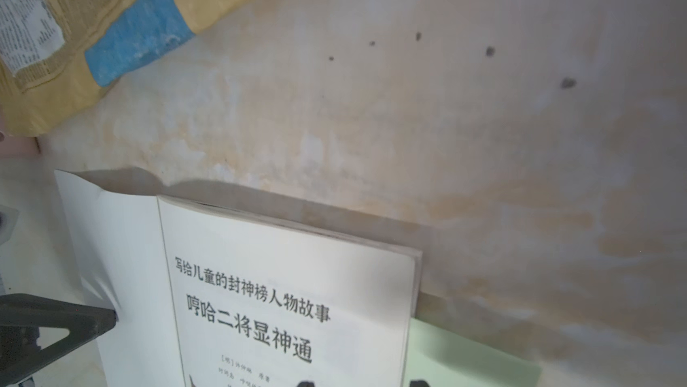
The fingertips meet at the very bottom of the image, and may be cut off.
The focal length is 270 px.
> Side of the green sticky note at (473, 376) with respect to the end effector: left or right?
right
